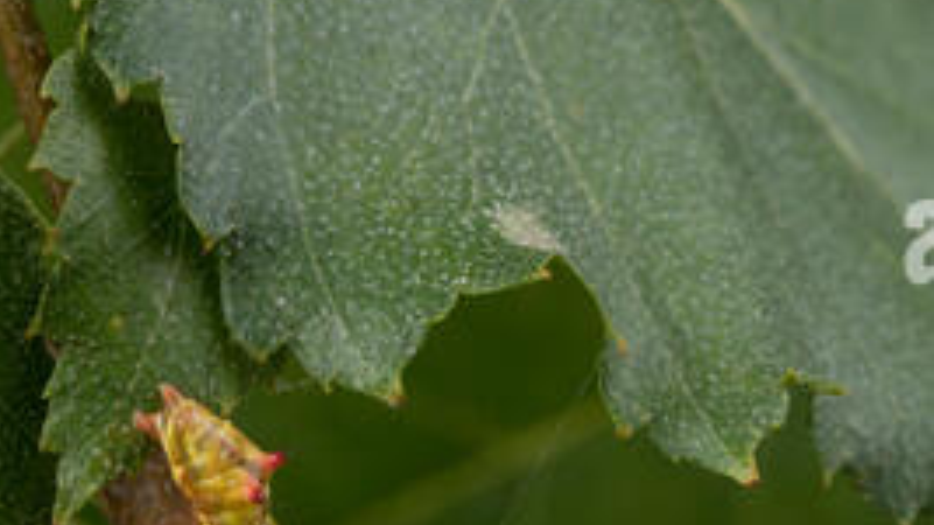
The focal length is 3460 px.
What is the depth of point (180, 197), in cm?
12.2
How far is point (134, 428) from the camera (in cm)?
12.2
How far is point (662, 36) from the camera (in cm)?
13.4
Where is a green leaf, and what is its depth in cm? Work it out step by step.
Position in the image: (120, 285)
Edge pixels: (85, 61), (131, 463)
Size in the image = sqrt((131 - 85)**2 + (463 - 61)**2) = 405 px
Physical size ~ 1.4 cm
Distance = focal length * physical size / size in the image = 3460 * 1.4 / 405 = 12.0 cm
